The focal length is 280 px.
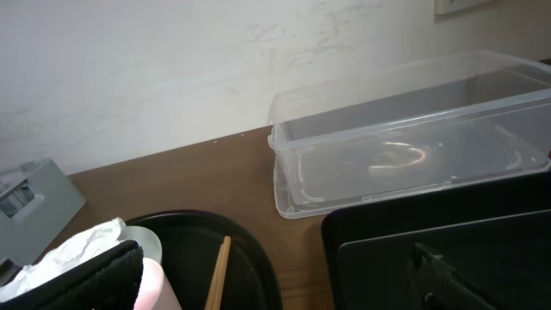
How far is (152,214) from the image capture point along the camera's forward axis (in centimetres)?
39.7

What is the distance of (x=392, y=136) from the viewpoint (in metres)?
0.290

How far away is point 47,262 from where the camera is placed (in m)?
0.292

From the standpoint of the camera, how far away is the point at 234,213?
0.392 metres

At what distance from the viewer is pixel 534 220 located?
0.868ft

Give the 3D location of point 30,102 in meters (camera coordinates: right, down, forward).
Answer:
(-0.516, -0.110, 0.589)

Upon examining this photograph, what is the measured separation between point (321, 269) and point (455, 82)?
38.5 cm

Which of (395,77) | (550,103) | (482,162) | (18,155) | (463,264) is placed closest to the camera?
(463,264)

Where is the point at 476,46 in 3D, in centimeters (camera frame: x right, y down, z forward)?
(41.0, -21.7, 55.7)

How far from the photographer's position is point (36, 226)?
0.446m

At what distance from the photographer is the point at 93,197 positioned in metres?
0.545

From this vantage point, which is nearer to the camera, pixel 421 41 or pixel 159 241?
pixel 159 241

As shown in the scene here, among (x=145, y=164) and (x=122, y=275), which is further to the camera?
(x=145, y=164)

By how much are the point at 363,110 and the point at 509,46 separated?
14.37 inches

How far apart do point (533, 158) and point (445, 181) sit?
99mm

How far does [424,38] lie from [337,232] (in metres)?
0.468

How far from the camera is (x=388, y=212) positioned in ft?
0.912
